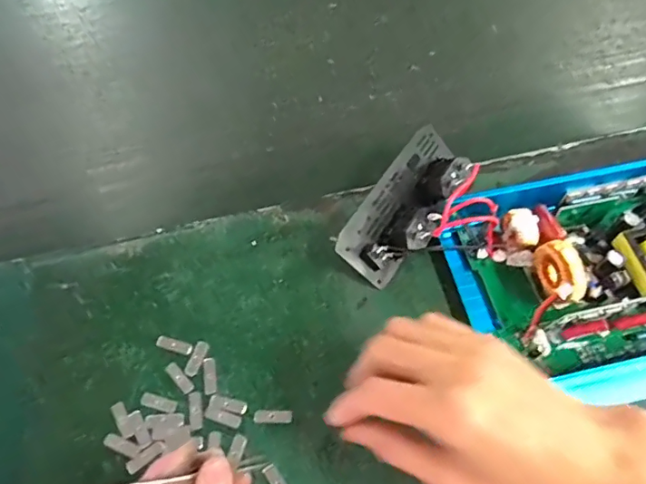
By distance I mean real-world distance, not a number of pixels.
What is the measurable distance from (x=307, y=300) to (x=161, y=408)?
0.128m

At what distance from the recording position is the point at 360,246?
1.267 ft

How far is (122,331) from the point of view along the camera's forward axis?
1.250 feet

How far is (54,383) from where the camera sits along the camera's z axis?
1.186 ft

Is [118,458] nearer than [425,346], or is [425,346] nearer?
[425,346]

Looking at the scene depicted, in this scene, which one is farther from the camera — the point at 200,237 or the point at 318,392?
the point at 200,237

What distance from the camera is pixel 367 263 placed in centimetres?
38.7

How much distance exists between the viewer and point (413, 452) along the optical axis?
0.263 metres

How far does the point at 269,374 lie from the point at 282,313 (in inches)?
1.86

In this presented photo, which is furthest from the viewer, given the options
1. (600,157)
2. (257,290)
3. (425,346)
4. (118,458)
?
(600,157)

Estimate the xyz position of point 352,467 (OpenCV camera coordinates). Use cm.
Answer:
(1.9, 14.8, 33.2)

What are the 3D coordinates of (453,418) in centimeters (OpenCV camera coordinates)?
(6.1, 8.3, 23.7)

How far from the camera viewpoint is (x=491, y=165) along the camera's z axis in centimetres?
45.8

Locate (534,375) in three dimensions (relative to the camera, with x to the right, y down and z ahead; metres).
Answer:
(0.112, 0.071, 0.267)

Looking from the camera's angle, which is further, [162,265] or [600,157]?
[600,157]

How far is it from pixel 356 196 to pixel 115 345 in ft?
0.743

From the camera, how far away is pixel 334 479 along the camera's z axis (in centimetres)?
33.0

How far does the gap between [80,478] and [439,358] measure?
0.250 metres

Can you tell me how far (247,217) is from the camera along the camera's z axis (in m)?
0.428

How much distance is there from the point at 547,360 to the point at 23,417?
364mm

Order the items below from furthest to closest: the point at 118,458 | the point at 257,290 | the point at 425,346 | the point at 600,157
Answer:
the point at 600,157, the point at 257,290, the point at 118,458, the point at 425,346

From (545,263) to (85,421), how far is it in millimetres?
338

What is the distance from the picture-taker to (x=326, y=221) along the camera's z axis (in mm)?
417
